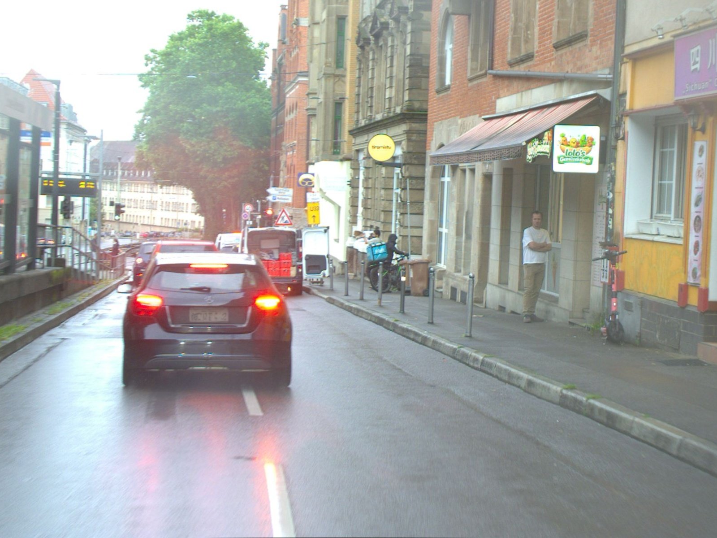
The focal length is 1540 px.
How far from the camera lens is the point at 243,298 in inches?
599

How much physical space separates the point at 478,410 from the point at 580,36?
12.6 m

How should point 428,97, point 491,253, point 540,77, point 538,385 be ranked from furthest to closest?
point 428,97 → point 491,253 → point 540,77 → point 538,385

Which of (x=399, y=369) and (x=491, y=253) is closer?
(x=399, y=369)

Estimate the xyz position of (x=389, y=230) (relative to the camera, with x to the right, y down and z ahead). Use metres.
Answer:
(1.04, -1.28, 50.92)

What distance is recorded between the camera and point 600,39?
23979 mm

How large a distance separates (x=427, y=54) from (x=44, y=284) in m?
19.1

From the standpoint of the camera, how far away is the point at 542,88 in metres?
28.2

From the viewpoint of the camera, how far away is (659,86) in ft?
67.4

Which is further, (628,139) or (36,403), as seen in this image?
(628,139)

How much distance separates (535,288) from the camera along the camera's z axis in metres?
25.7

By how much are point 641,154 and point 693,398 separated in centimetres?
763

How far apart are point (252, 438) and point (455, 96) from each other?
2649 cm

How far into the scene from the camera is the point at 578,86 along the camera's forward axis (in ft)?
83.1

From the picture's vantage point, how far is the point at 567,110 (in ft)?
80.2

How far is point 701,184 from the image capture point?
18.4 m

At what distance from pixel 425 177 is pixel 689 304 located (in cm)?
2482

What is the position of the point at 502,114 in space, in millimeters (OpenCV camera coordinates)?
(2967, -3175, 31820)

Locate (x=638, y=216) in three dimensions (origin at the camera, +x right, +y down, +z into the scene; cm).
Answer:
(386, -71, 2123)

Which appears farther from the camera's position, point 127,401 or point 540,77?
point 540,77

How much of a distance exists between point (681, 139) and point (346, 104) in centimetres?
4189

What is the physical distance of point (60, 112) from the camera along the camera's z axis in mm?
28082

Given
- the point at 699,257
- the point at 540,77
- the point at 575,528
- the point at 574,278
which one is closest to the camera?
the point at 575,528
